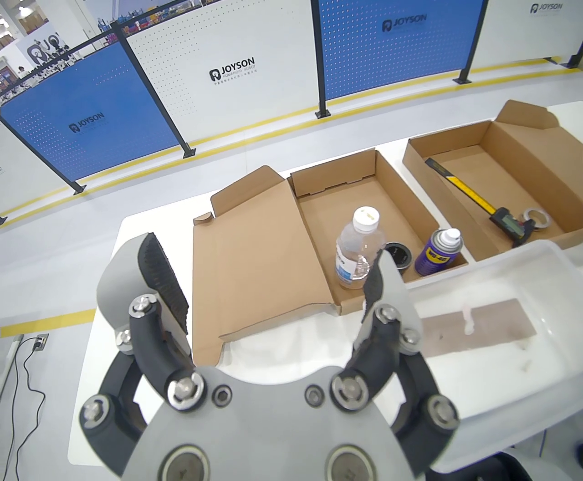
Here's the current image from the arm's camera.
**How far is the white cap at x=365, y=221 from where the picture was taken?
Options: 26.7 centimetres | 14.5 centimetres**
26.7 centimetres

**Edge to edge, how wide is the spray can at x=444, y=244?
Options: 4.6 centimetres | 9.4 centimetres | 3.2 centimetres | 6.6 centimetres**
4.6 centimetres

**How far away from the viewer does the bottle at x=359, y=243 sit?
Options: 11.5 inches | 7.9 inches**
11.5 inches

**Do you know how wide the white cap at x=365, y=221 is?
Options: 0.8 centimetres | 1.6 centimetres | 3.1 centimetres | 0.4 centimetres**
3.1 centimetres

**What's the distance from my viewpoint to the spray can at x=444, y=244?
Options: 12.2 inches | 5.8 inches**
12.2 inches

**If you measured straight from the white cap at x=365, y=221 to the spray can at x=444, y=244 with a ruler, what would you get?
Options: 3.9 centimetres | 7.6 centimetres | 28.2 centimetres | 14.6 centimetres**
14.6 centimetres

